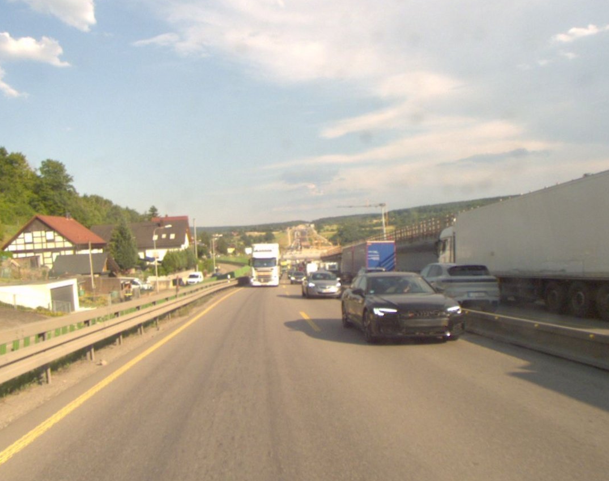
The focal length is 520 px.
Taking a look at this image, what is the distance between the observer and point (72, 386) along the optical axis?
24.9ft

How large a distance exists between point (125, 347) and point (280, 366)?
457 centimetres

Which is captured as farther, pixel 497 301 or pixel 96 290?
pixel 96 290

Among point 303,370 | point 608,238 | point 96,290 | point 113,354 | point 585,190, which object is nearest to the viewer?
point 303,370

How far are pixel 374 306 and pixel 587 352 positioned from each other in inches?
171

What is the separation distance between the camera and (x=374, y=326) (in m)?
11.3

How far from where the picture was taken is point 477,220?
22.5 metres

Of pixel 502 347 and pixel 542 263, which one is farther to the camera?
pixel 542 263

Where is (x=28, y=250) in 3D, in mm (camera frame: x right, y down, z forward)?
(-35821, 1372, 63158)

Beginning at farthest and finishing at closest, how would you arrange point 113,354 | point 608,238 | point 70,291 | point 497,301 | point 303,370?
point 70,291
point 497,301
point 608,238
point 113,354
point 303,370

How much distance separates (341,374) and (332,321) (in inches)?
318

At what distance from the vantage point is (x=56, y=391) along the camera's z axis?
720cm

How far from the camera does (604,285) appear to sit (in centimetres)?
1524

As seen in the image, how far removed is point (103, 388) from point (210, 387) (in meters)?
1.59

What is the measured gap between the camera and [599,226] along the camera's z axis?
577 inches

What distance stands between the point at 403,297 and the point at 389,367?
3.71 meters

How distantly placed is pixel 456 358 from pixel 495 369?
1.03 m

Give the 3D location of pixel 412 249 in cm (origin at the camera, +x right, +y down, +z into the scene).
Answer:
(1147, 121, 5875)

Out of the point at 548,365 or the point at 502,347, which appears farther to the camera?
the point at 502,347

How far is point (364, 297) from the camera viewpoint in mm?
12437

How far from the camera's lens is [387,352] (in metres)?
10.3

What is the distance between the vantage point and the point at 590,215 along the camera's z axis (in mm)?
15040

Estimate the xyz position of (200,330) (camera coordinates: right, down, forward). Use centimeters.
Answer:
(-306, 260, 1437)
